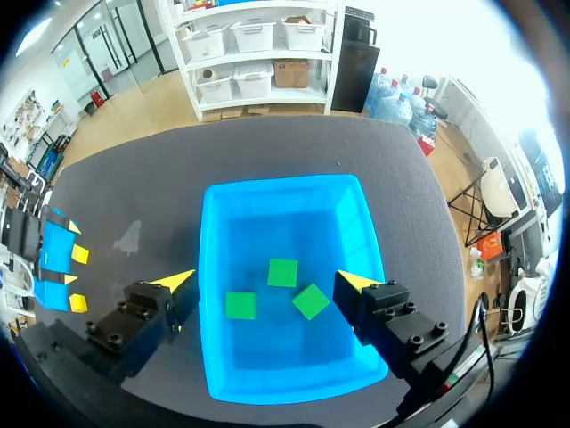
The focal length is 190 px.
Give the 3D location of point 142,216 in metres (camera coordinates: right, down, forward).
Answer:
(-0.225, 0.014, 0.267)

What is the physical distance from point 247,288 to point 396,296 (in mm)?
181

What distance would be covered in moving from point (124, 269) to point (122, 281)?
2.1 cm

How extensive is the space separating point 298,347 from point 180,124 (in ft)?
6.12

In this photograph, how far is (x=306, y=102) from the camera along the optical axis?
1.32 meters

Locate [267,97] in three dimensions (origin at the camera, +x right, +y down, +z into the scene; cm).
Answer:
(-4.8, -86.5, 129.5)

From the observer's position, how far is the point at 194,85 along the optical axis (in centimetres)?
115.8

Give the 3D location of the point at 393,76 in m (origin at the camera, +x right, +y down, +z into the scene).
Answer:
(1.050, -1.161, 1.093)

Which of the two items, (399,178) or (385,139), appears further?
(385,139)

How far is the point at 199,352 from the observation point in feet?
0.58

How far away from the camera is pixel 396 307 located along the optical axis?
6.3 cm

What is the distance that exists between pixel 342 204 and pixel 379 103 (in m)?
1.40

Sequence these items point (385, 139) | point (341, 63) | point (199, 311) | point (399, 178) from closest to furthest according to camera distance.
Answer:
point (199, 311)
point (399, 178)
point (385, 139)
point (341, 63)

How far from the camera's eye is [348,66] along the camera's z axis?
3.380ft

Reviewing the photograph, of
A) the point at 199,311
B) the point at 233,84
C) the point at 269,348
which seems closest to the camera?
the point at 199,311

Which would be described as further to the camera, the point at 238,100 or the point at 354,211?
the point at 238,100

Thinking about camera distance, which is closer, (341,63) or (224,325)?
(224,325)

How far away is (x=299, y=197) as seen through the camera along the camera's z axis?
21.3cm

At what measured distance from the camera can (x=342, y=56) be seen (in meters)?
0.96

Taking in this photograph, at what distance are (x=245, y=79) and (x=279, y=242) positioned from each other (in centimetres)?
134.3

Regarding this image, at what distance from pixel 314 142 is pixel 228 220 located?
0.20m

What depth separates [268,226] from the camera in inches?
9.58

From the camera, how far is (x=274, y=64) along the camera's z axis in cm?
114.8
